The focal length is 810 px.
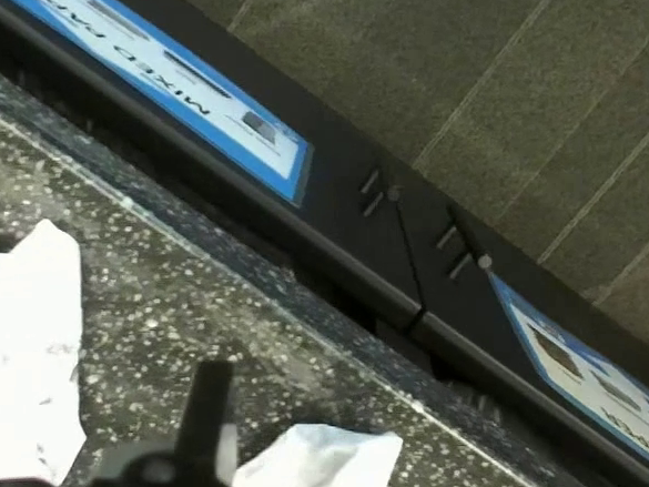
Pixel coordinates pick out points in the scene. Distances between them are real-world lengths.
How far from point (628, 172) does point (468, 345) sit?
750mm

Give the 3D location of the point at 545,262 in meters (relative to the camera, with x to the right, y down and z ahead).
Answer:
(0.314, 0.028, 1.169)

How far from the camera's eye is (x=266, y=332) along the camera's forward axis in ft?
0.940

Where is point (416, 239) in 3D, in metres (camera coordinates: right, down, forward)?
(0.072, -0.003, 0.641)

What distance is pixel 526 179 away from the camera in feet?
3.727

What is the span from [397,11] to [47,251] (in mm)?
876

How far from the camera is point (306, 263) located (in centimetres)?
46.3

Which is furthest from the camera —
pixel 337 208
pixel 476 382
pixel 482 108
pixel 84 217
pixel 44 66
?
pixel 482 108

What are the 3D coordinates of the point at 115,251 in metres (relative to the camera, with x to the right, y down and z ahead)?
(-0.072, 0.003, 0.279)

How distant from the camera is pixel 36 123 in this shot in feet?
0.913

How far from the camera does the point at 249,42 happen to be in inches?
43.02

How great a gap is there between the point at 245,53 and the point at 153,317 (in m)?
0.703

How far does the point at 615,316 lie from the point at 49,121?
3.452 ft

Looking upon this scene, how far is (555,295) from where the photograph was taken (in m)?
0.926

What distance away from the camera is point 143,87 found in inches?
18.41

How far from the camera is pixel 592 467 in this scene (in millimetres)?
498

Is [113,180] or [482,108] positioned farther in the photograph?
[482,108]

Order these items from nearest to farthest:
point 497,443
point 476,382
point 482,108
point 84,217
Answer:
point 84,217, point 497,443, point 476,382, point 482,108

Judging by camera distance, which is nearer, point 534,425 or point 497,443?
point 497,443

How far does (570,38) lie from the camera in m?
1.084

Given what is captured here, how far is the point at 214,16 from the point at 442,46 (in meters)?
0.303

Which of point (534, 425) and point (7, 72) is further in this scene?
point (534, 425)

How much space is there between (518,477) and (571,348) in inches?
15.99
